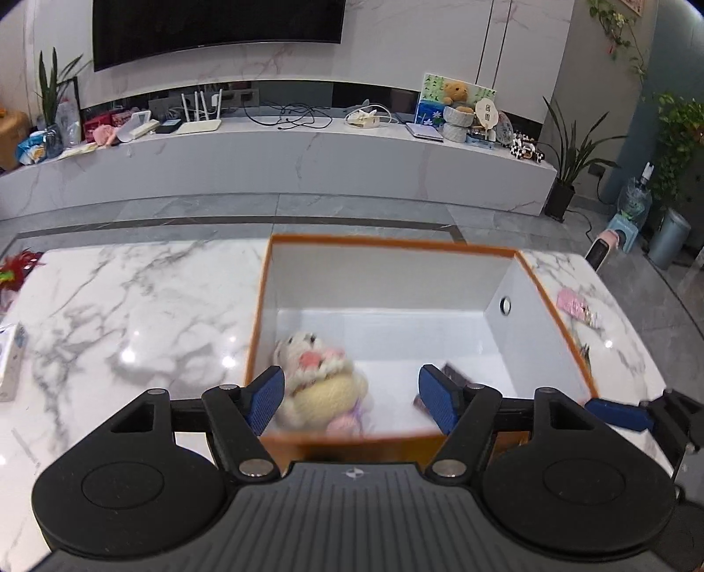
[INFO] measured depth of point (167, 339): 14.5 in.
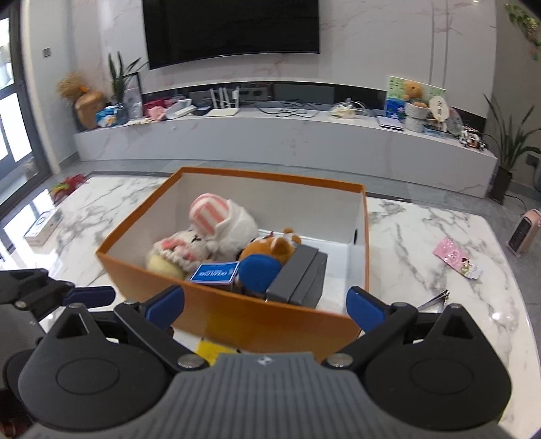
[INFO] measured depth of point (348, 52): 46.8 in.
